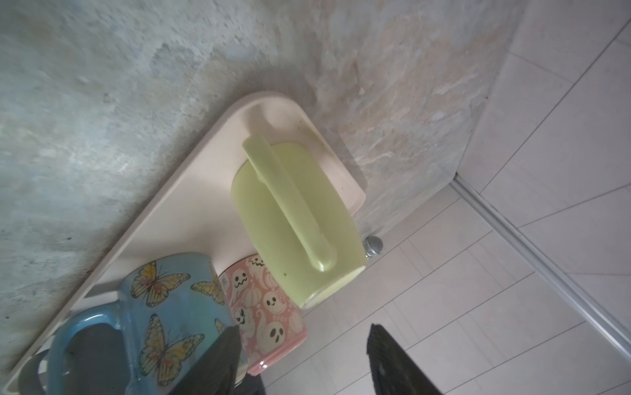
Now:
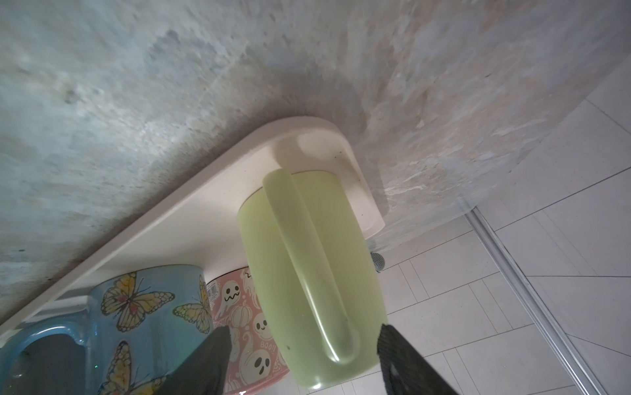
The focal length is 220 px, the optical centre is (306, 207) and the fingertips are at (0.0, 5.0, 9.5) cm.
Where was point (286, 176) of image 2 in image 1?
[259, 140]
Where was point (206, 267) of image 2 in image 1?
[214, 256]
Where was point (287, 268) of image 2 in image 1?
[278, 222]
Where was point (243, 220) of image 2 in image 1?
[235, 191]
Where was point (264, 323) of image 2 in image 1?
[273, 300]
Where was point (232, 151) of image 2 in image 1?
[214, 126]
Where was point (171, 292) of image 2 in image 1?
[186, 273]
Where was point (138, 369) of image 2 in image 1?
[169, 332]
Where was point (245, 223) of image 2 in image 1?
[236, 192]
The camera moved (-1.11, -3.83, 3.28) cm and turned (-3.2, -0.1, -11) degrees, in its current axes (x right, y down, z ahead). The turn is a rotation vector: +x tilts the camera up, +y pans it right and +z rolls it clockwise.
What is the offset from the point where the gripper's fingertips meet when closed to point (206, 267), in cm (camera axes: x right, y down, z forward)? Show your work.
Match in image 1: (214, 256)
Lens distortion: small
Without the rotation = (214, 256) rotated by (3.2, 0.1, 11) degrees = (209, 225)
Shift in y = 225 - 267 = -42 px
Pixels from centre = 225 - 207 = 18 px
Depth = (focal length × move down - pixels from centre × move ahead) / shift = (220 × (-3.83) - 18 × 3.28) / (-42) = (-842.6 - 59.04) / (-42) = -901.64 / (-42) = 21.5 cm
Right of the camera ≈ -9.7 cm
Down from the camera ≈ 5.5 cm
Offset = (right, down, depth) - fingertips = (-9.7, 5.5, 21.5) - (0.0, 5.0, 9.5) = (-9.7, 0.5, 12.0) cm
Between the fingers? no
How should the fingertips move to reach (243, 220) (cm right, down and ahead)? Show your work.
Match in image 1: (235, 191)
Lens distortion: small
Without the rotation = (235, 191) rotated by (3.2, 0.1, 11) degrees = (240, 165)
Shift in y = 165 - 220 = -55 px
Pixels from centre = 165 - 207 = -42 px
Depth = (focal length × move down - pixels from centre × move ahead) / shift = (220 × (-3.83) - (-42) × 3.28) / (-55) = (-842.6 - (-137.76)) / (-55) = -704.84 / (-55) = 12.8 cm
Right of the camera = (x - centre x) × depth / focal length = (243 - 306) × 12.8 / 220 = -3.7 cm
Down from the camera = (y - centre y) × depth / focal length = (220 - 207) × 12.8 / 220 = 0.8 cm
Offset = (right, down, depth) - fingertips = (-3.7, 0.8, 12.8) - (0.0, 5.0, 9.5) = (-3.7, -4.2, 3.3) cm
Between the fingers? no
